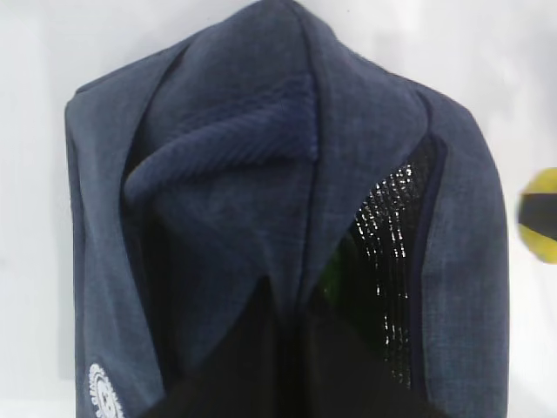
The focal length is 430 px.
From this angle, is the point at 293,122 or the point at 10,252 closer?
the point at 293,122

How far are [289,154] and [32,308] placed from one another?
254mm

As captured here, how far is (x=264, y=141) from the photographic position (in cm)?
11.7

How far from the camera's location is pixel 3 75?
0.289 m

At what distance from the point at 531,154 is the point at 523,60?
3.68 inches

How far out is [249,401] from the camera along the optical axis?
65 mm

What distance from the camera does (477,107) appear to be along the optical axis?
0.405m

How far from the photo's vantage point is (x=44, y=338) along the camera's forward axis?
288mm

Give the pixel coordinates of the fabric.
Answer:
[227, 200]

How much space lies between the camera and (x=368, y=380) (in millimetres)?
71

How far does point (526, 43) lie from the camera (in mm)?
429

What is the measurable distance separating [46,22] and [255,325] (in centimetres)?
29.7

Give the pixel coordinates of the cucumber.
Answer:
(335, 273)

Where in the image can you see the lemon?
(547, 246)

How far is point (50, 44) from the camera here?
29.7 cm

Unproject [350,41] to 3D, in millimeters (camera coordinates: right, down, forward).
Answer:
(61, -132, 369)

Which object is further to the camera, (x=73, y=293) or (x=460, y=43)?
(x=460, y=43)

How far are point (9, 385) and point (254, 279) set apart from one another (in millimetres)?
255

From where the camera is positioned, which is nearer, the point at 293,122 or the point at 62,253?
the point at 293,122

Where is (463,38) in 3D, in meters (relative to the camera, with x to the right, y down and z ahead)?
(0.173, -0.146, 0.405)
